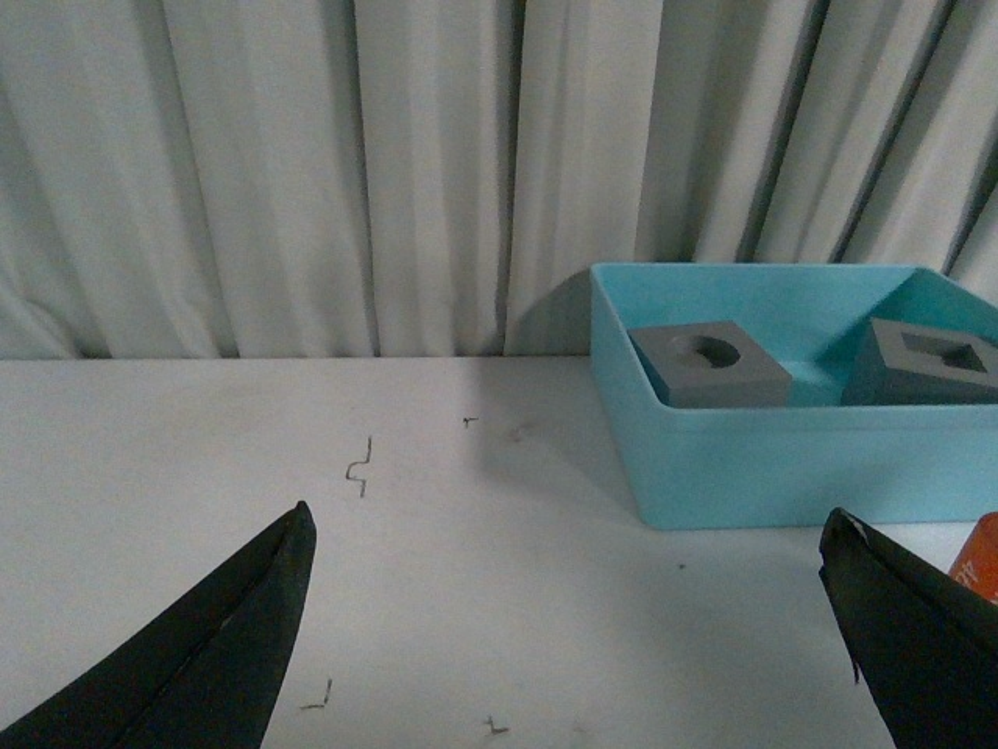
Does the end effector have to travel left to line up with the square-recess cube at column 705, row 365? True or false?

False

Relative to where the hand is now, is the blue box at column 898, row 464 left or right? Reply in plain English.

From what I can see, right.

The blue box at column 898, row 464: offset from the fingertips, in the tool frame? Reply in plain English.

Using the gripper's own axes, the move from the fingertips to the blue box at column 898, row 464 is 24.3 cm to the right, 16.8 cm down and 23.2 cm forward.

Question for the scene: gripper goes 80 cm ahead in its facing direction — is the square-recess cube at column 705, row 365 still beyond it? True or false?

False

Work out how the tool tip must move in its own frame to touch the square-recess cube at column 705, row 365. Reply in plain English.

It's 14.4 cm to the right, 14.8 cm down and 32.5 cm forward in the gripper's frame.

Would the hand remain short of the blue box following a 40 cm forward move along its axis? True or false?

False

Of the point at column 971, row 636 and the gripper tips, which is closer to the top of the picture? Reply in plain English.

The gripper tips are nearer the top of the picture than the point at column 971, row 636.

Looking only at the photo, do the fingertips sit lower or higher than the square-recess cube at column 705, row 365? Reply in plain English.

In the photo, the fingertips appear lower than the square-recess cube at column 705, row 365.

